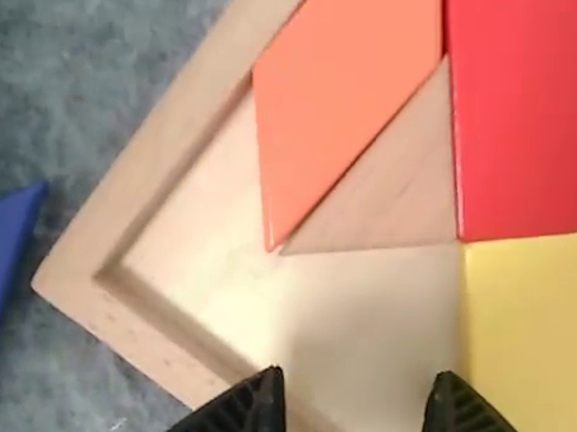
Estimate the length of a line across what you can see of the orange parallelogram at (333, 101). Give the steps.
Real span: about 2.7 cm
Edges: (269, 45), (374, 138)
Span in pixels = sqrt((374 - 269)^2 + (138 - 45)^2) = 140 px
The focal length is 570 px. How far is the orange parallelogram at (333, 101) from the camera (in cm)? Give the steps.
Distance = focal length * real span / span in pixels = 570 * 2.7 / 140 = 11.0 cm
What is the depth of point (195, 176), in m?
0.121
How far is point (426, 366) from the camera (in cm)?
12.9
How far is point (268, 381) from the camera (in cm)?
11.5
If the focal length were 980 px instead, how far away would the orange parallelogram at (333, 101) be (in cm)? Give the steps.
Distance = focal length * real span / span in pixels = 980 * 2.7 / 140 = 18.9 cm
